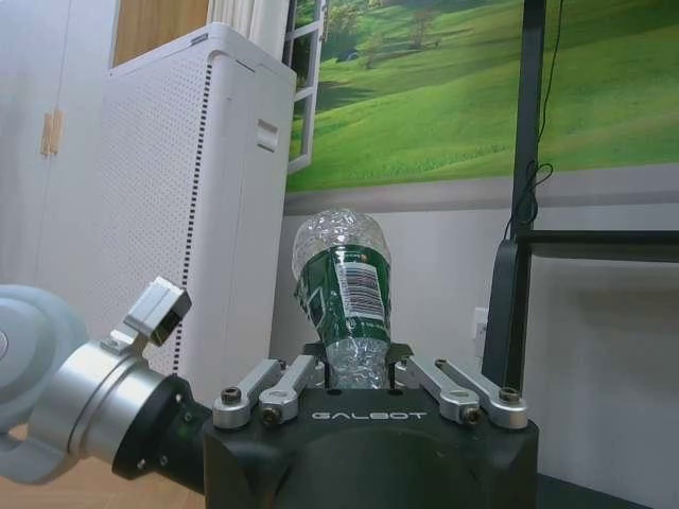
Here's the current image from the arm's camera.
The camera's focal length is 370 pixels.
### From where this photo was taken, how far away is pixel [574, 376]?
Depth: 705 mm.

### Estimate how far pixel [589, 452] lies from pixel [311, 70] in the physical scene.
Looks like 1234 mm.

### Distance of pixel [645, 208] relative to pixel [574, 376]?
~346 mm

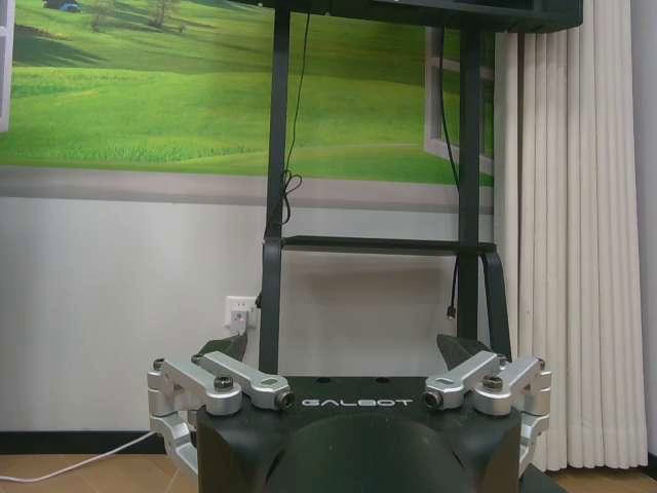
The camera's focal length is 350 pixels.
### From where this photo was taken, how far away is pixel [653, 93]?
Depth: 850 mm.

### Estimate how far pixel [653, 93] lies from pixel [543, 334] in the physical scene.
Looks like 644 mm.

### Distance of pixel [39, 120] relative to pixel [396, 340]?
~1032 mm

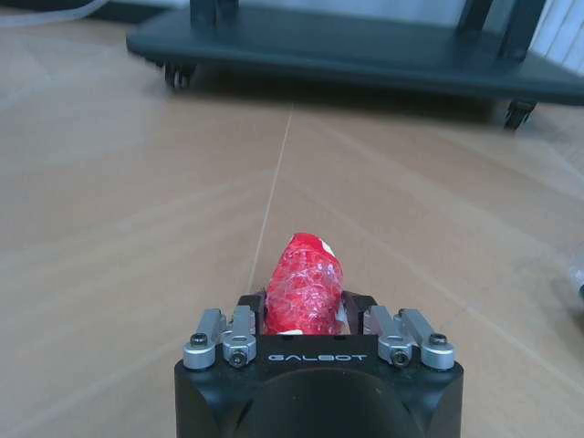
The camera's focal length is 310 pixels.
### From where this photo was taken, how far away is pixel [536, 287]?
Depth: 233 mm.

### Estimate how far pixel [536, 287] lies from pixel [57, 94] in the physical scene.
Looks like 547 mm.

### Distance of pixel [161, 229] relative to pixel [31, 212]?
~100 mm

